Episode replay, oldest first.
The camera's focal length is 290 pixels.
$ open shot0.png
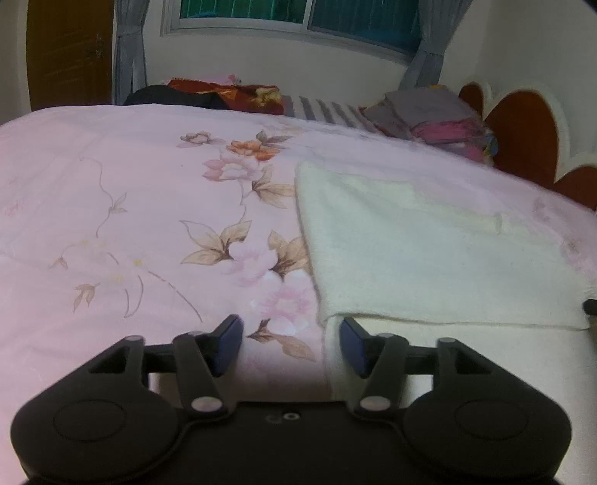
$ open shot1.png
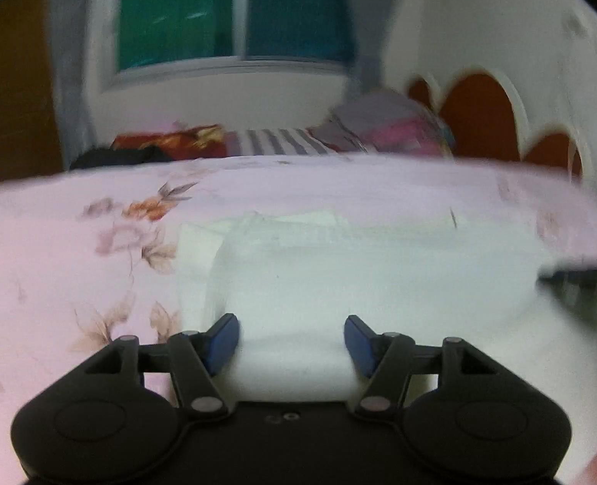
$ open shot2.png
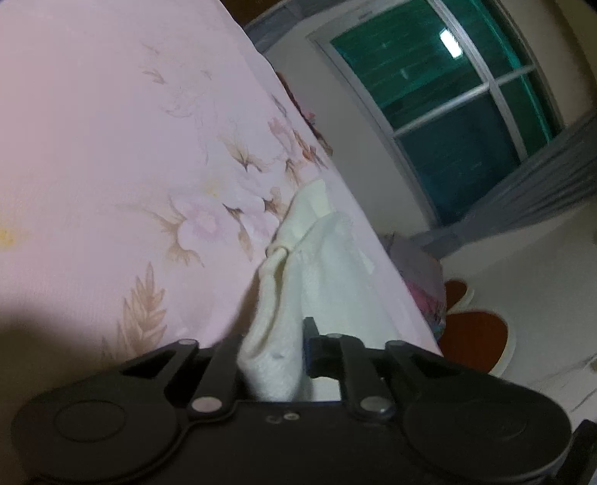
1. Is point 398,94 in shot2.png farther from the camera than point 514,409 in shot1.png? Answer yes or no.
Yes.
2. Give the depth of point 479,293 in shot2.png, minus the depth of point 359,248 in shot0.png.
146.5 centimetres.
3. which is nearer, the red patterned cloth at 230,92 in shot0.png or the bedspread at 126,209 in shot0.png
The bedspread.
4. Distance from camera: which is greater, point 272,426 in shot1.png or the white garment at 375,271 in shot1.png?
The white garment at 375,271 in shot1.png.
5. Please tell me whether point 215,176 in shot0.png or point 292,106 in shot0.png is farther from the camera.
Point 292,106 in shot0.png.
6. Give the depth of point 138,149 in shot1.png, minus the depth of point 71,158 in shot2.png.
79.3 centimetres.
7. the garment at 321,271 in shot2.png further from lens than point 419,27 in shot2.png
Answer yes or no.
No.
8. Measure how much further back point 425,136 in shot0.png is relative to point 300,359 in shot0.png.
Approximately 106.5 centimetres.
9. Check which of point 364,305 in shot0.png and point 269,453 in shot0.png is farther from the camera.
Point 364,305 in shot0.png.
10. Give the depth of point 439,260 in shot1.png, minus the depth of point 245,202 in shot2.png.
4.2 centimetres.
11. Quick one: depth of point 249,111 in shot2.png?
Approximately 26.5 centimetres.
